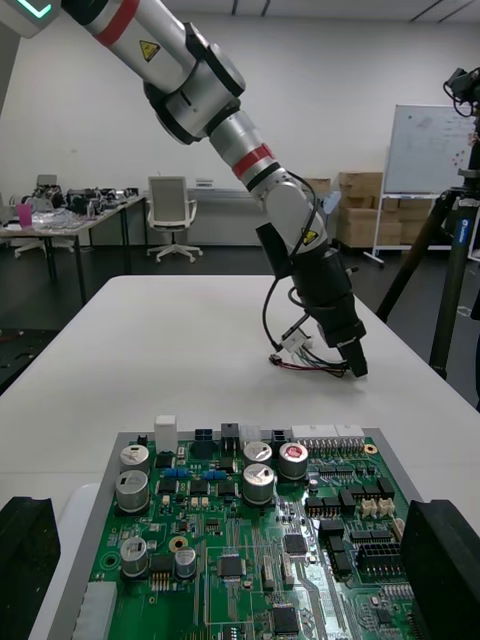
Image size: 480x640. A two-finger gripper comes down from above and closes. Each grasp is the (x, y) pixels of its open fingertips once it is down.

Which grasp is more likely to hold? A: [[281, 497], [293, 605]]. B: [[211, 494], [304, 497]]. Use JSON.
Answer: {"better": "B", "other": "finger_hits_object"}

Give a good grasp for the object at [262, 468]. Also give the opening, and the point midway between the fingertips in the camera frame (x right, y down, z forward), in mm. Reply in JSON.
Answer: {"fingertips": [[203, 467], [310, 516]], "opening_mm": 71, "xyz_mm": [11, 99, 229]}

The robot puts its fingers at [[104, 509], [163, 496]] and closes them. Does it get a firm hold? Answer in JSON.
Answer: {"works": true}

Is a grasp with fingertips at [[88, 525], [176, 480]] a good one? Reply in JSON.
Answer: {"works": true}

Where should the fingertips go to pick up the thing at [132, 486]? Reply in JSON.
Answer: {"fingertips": [[99, 500], [168, 496]]}

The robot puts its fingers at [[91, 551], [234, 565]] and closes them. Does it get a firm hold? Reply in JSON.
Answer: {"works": true}

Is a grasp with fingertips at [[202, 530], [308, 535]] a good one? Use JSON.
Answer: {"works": false, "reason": "misses"}

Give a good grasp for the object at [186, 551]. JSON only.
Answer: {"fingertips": [[107, 524], [222, 613]]}

